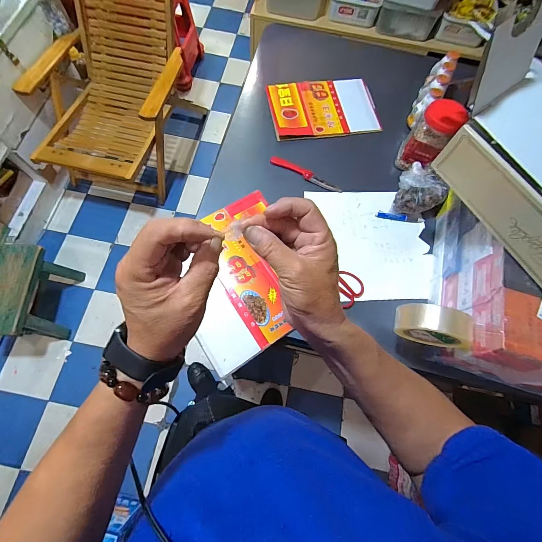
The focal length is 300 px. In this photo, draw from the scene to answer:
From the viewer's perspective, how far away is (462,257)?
63.0 cm

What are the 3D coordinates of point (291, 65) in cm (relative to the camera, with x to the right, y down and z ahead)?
(8.7, -89.0, 124.0)

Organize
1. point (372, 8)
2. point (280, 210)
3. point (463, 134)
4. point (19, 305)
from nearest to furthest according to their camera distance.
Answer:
1. point (280, 210)
2. point (463, 134)
3. point (19, 305)
4. point (372, 8)

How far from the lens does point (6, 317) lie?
1089 mm

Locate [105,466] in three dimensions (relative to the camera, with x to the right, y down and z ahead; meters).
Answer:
(-0.135, 0.158, 0.244)

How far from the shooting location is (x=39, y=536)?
0.225m

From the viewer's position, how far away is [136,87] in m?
1.485

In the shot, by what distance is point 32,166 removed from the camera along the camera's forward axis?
4.332 ft

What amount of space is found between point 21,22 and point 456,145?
165.2 centimetres

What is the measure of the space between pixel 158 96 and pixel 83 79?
68.2 cm

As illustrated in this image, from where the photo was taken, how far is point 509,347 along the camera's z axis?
0.462 metres

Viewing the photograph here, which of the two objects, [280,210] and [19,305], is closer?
[280,210]

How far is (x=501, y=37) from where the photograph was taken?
0.382m

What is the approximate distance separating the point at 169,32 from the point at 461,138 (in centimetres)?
137.5

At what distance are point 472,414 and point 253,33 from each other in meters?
2.118

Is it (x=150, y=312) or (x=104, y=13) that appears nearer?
(x=150, y=312)

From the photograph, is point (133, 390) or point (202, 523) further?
point (202, 523)

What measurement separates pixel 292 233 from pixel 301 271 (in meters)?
0.045

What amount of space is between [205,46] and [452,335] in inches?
92.13

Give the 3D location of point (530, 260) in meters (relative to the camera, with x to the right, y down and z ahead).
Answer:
(0.419, -0.019, 0.486)

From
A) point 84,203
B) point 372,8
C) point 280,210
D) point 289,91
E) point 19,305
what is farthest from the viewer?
point 84,203

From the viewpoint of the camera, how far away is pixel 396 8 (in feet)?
4.036

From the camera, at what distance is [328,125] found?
839mm
